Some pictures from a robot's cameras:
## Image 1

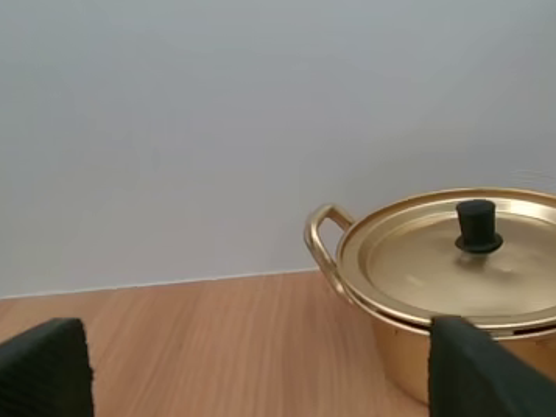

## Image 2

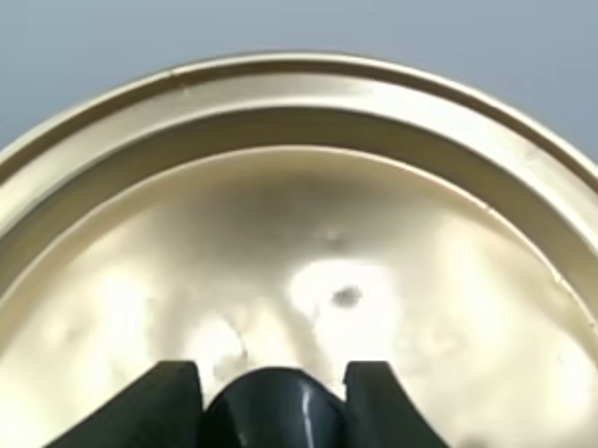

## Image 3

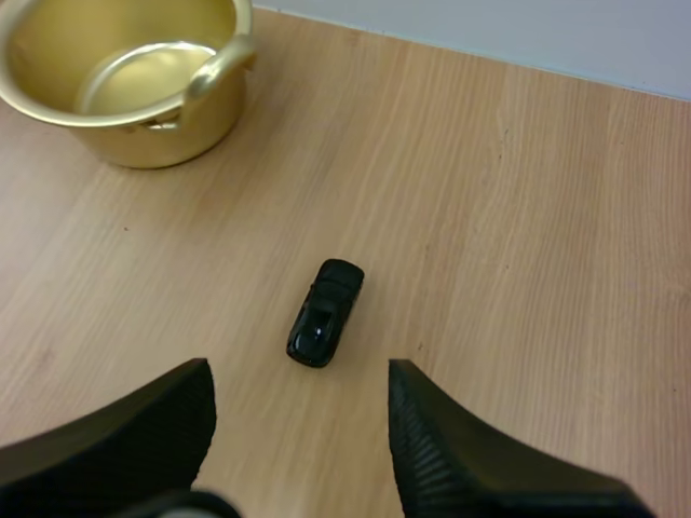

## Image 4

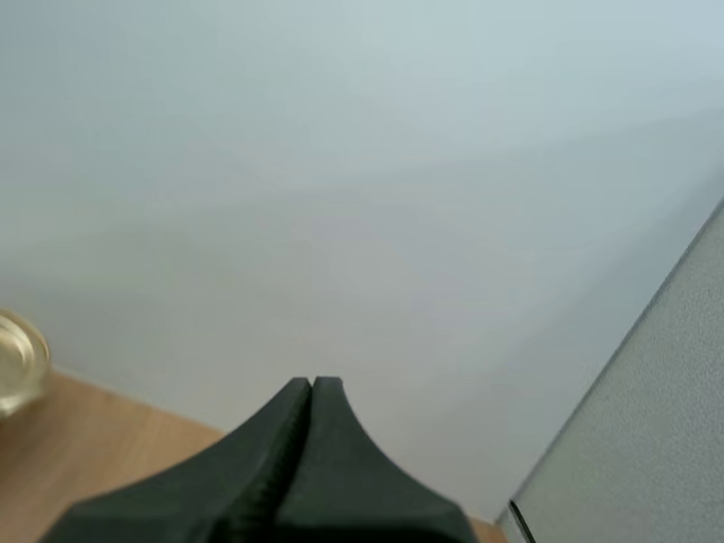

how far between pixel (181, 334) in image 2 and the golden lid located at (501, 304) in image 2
6.5cm
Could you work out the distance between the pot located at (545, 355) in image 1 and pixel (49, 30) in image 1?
39.5cm or so.
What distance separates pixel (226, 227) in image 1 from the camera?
The camera is 50.3cm from pixel (226, 227) in image 1.
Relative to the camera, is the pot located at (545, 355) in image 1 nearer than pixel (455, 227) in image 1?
yes
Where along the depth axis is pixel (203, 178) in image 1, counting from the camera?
Close to 48.7cm.
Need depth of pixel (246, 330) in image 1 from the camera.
I'd estimate 44.4cm.
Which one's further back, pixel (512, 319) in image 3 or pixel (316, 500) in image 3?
Pixel (512, 319) in image 3.
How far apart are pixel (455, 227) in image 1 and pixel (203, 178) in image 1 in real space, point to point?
Estimated: 20.7cm.
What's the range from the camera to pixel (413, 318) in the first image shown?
30.0cm.
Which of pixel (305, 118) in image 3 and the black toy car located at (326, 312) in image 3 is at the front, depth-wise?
The black toy car located at (326, 312) in image 3 is the nearer one.
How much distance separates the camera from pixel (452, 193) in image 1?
I'd say 41.6cm.
